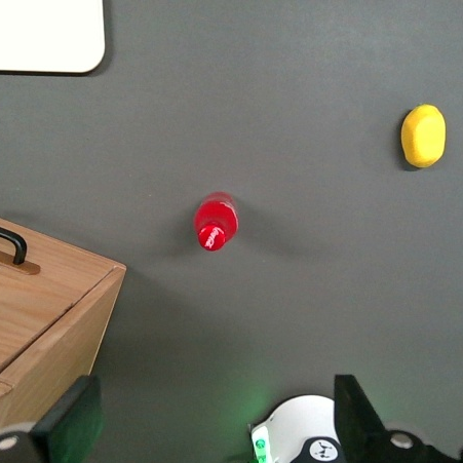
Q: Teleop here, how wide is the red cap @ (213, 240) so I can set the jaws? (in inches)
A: 1.0 inches
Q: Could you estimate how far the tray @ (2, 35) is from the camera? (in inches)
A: 19.7 inches
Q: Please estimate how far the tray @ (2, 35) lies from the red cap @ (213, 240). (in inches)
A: 15.7 inches
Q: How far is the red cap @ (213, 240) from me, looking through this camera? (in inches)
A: 15.4 inches
